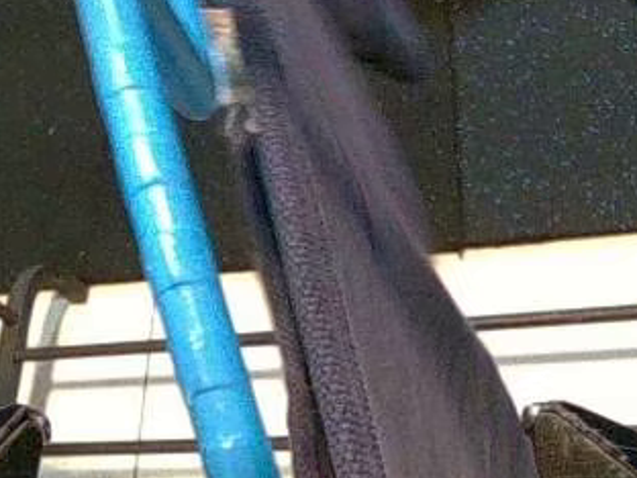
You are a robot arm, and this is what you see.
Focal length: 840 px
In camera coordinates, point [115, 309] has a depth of 96 centimetres.
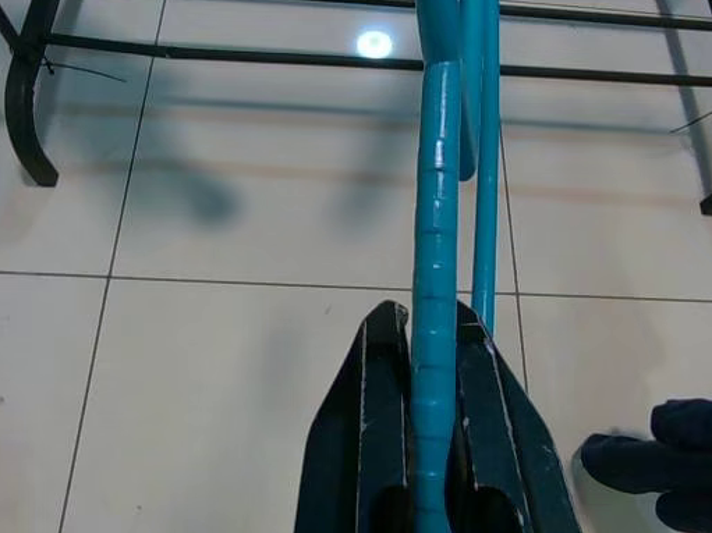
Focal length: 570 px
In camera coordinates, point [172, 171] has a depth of 83 centimetres.
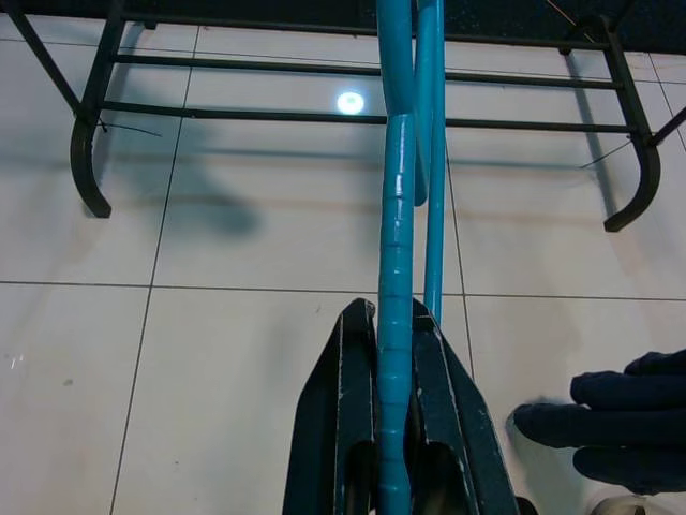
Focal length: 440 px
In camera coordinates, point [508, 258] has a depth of 85 centimetres.
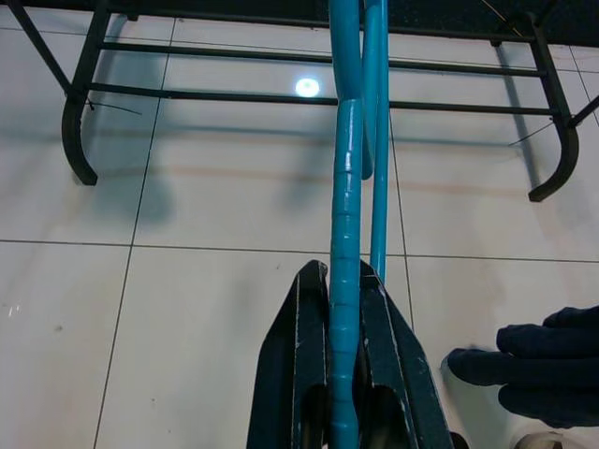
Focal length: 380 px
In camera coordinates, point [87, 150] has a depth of 83 centimetres.
